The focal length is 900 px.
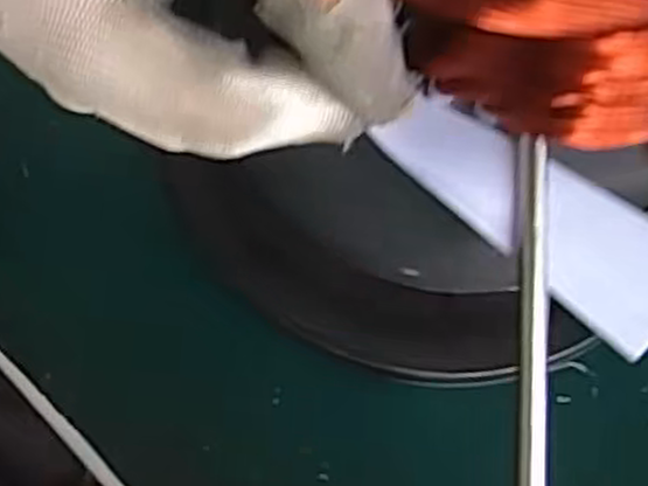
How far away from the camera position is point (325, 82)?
173 mm

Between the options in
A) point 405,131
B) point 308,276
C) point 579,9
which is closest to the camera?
point 579,9

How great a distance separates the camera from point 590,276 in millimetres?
193

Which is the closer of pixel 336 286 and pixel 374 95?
pixel 374 95

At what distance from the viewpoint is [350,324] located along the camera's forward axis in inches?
12.17

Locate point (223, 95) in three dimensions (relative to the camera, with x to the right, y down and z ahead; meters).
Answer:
(-0.019, -0.028, 0.170)

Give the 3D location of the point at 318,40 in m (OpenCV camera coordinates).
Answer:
(-0.001, -0.037, 0.162)

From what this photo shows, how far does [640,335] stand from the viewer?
195 mm

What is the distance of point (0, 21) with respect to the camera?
0.170 m

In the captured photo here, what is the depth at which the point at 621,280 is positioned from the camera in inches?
7.57

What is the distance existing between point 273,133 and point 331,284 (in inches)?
5.45

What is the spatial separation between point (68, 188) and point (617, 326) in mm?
205

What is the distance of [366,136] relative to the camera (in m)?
0.186

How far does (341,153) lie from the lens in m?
0.191

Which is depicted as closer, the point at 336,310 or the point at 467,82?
the point at 467,82

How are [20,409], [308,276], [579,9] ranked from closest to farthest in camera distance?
[579,9], [308,276], [20,409]

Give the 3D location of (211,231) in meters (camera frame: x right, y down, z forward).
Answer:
(-0.039, -0.004, 0.316)

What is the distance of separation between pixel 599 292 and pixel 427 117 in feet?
0.171

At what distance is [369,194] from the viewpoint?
20.2 cm

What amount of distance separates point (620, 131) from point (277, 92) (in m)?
0.068

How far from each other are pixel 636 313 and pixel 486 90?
0.192 ft

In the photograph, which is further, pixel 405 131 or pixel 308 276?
pixel 308 276

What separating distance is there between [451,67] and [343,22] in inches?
1.12
